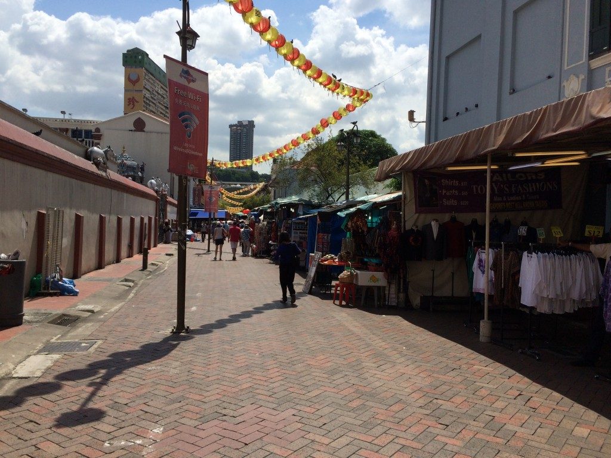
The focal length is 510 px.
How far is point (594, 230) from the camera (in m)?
8.016
